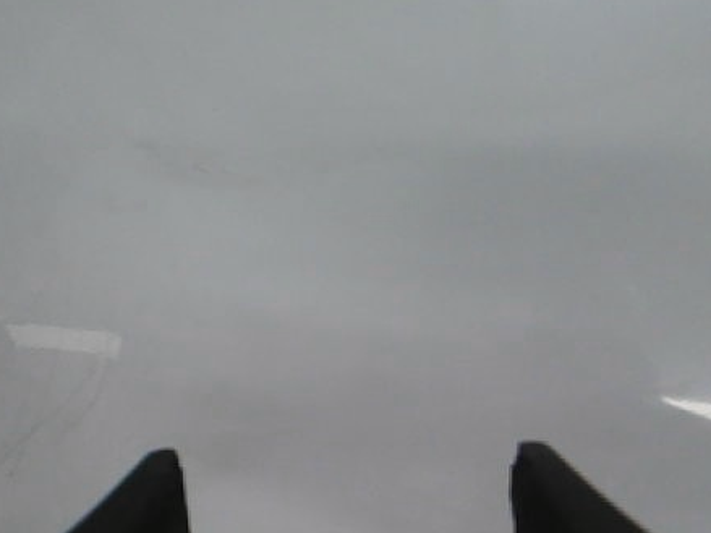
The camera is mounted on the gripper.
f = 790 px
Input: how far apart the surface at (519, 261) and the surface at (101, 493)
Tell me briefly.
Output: roughly 16.4 centimetres
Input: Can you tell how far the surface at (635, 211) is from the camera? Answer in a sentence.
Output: That's 22.9 centimetres.
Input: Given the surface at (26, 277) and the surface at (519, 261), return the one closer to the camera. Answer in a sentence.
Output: I'd say the surface at (519, 261).
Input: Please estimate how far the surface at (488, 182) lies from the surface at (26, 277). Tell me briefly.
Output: Best guess: 16.8 centimetres.
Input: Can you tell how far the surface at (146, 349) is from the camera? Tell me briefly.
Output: Roughly 27.2 centimetres.
